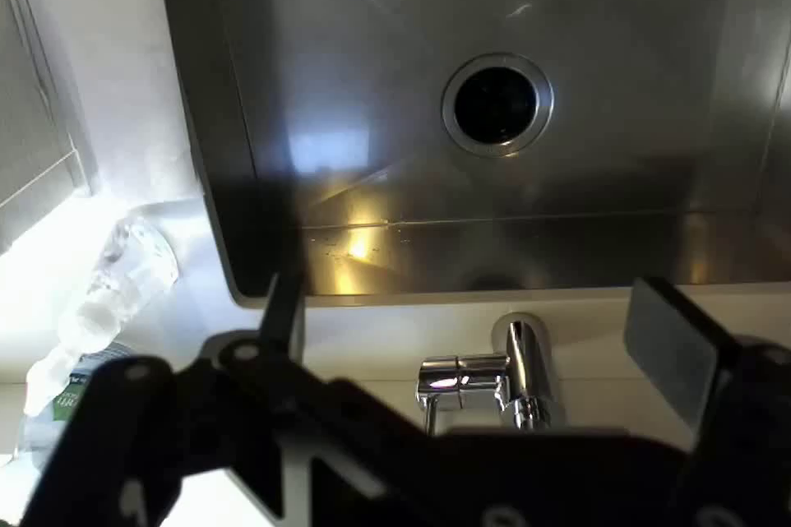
For a 5 cm opening, is the drain at (499, 92) narrow enough?
No
